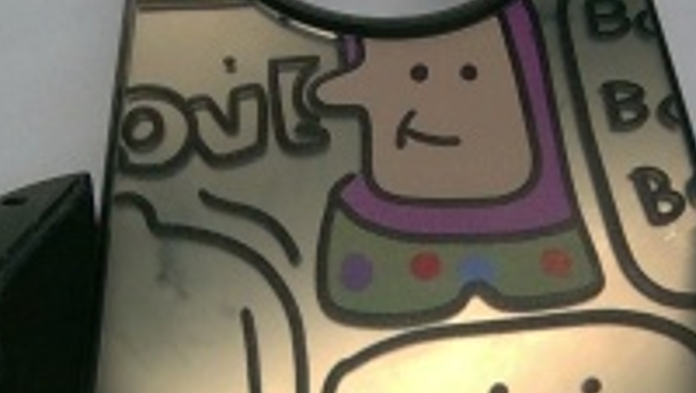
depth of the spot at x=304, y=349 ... 81 mm.
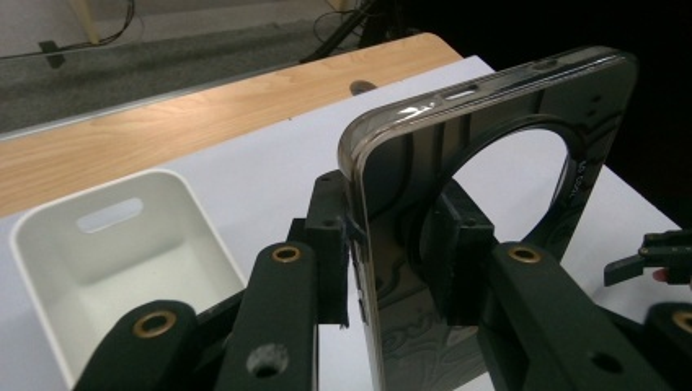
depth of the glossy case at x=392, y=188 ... 86 mm.
